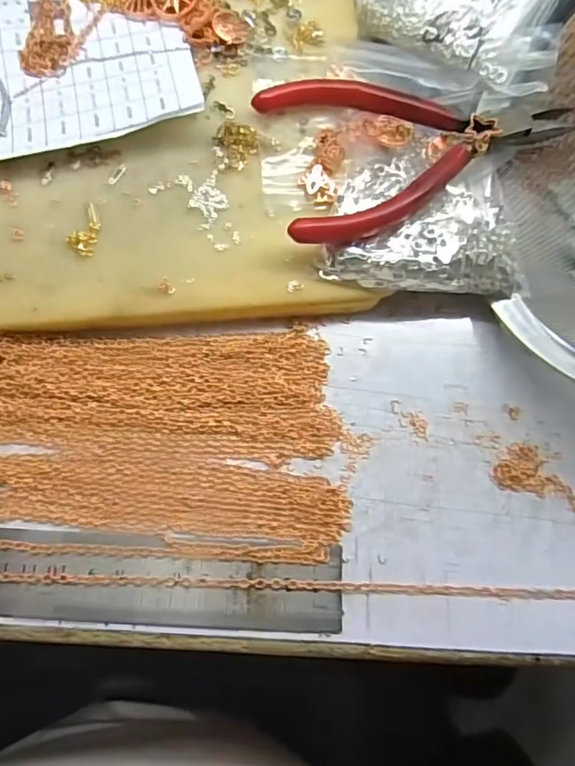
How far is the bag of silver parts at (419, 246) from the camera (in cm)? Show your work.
Edges: (320, 264), (515, 264)
Actual size ~ 7.4 cm
Size in the image = 515 - 320 = 195 px
Focal length ~ 530 px
Depth = focal length * actual size / size in the image = 530 * 7.4 / 195 = 20.1 cm
